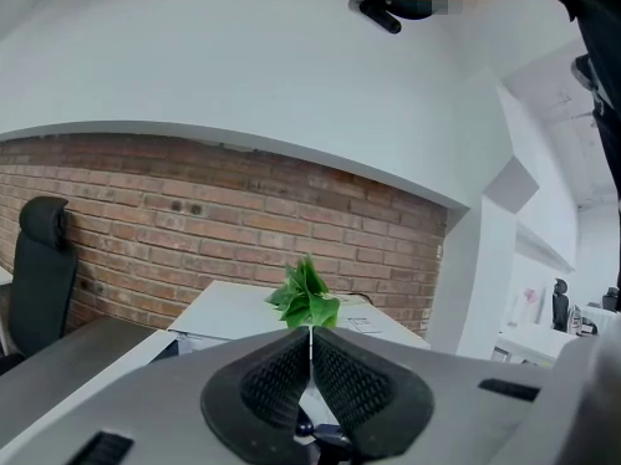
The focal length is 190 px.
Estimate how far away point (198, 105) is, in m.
0.418
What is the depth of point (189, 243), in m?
0.543
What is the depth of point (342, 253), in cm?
66.9
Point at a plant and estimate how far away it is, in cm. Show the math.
Position in the image: (301, 300)
Edge pixels: (282, 314), (325, 285)
Apparent size = √((325 - 282)² + (314 - 285)²) = 52 px
Real size ≈ 9.5 cm
Depth = focal length × real size / apparent size = 190 × 9.5 / 52 = 34.7 cm
